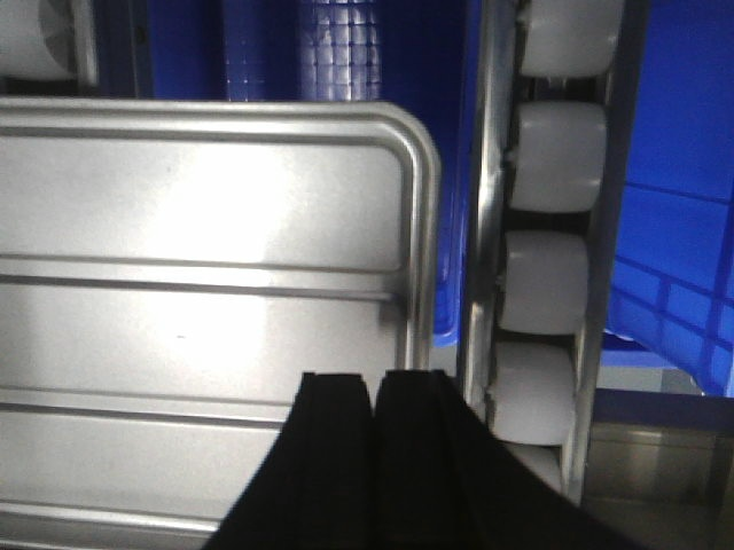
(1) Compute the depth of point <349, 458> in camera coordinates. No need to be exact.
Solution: The distance between the lens and point <349, 458> is 83 millimeters.
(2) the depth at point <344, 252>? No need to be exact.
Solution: Looking through the camera, point <344, 252> is about 144 millimeters away.
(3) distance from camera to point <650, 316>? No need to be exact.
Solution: Point <650, 316> lies at roughly 460 millimeters from the camera.
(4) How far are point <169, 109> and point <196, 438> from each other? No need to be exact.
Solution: In the real scene, point <169, 109> and point <196, 438> are separated by 91 millimeters, point to point.
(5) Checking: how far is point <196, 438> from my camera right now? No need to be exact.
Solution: The distance between the lens and point <196, 438> is 162 millimeters.
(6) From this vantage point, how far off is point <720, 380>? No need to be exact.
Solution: Point <720, 380> sits 379 millimeters from the camera.
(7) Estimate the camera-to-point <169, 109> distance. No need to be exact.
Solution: The camera sees point <169, 109> at a depth of 136 millimeters.
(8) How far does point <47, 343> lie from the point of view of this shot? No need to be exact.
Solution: The depth of point <47, 343> is 158 millimeters.
